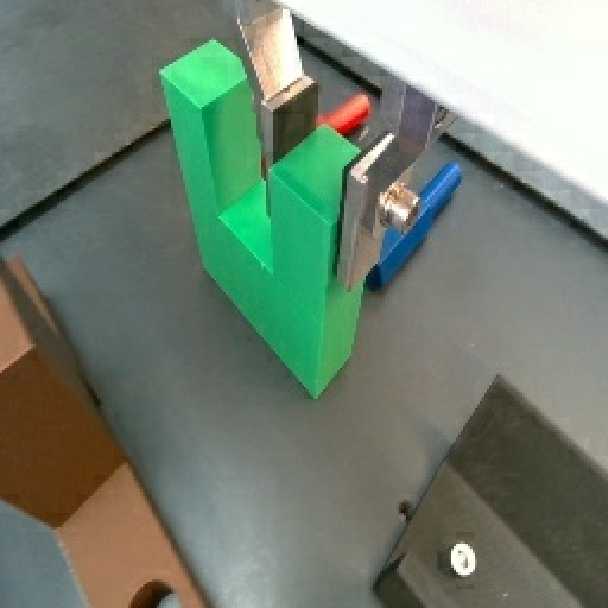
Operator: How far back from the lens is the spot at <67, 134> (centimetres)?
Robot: About 26.0 cm.
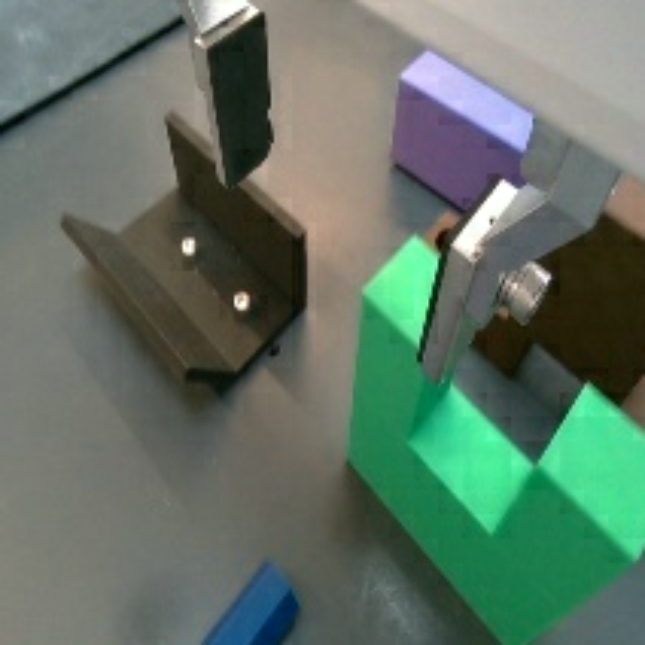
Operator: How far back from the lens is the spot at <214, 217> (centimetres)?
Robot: About 31.1 cm.
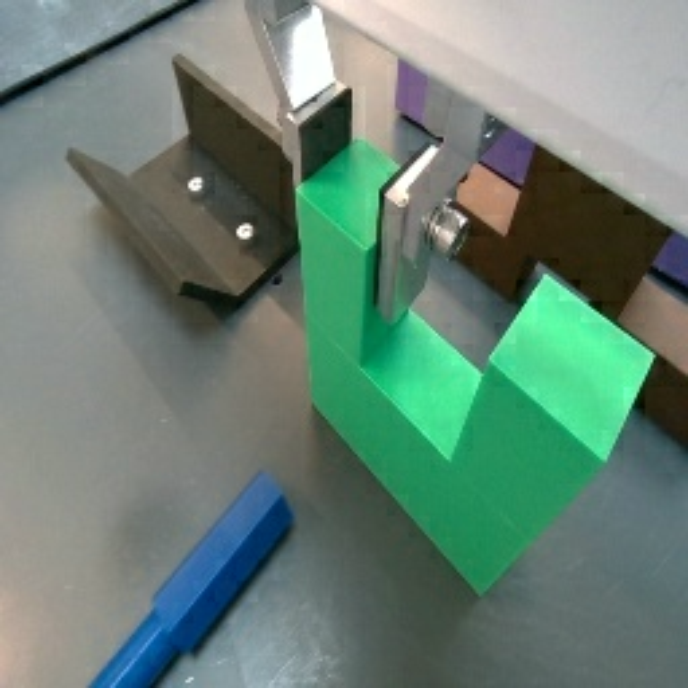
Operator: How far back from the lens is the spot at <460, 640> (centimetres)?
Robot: About 16.4 cm.
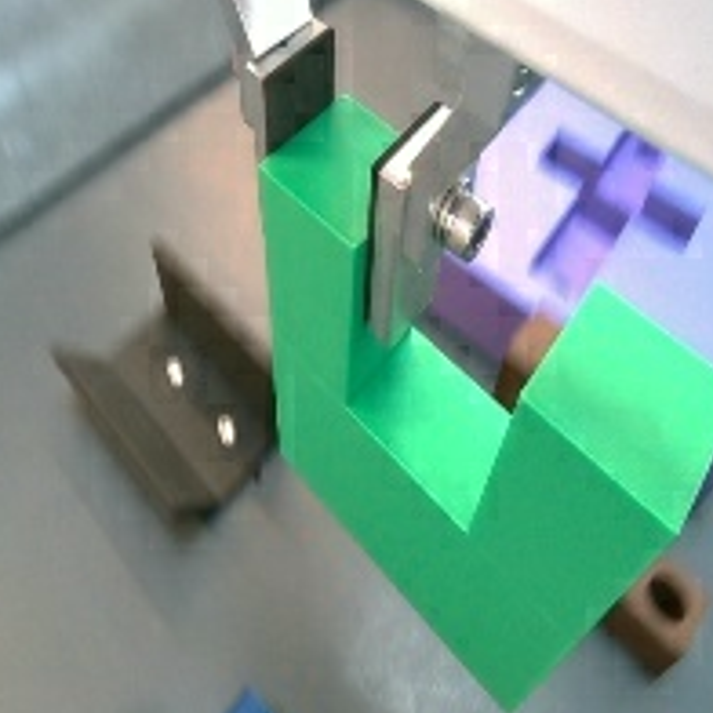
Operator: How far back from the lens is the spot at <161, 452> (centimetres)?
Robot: About 32.3 cm.
